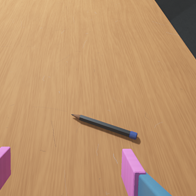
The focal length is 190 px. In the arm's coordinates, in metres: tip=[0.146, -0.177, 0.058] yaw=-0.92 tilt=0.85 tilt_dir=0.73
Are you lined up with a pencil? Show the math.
Pencil: at (107, 126)
Spot straight below the gripper: (77, 193)
Error right in the picture ≈ 0.035 m
Error up in the picture ≈ 0.070 m
Picture right, in the arm's axes = (cos(yaw), sin(yaw)) = (cos(-0.92), sin(-0.92)) = (0.606, -0.796)
Picture up, in the arm's axes = (-sin(yaw), cos(yaw)) = (0.796, 0.606)
Move = error right × picture right + error up × picture up = 0.035 × (0.606, -0.796) + 0.070 × (0.796, 0.606) = (0.077, 0.015) m
New position = tip + move = (0.146, -0.177) + (0.077, 0.015) = (0.223, -0.162) m
Distance to move = √(0.077² + 0.015²) = 0.078 m
Lined up (within 0.02 m)? 0.078 ≥ 0.02, so no
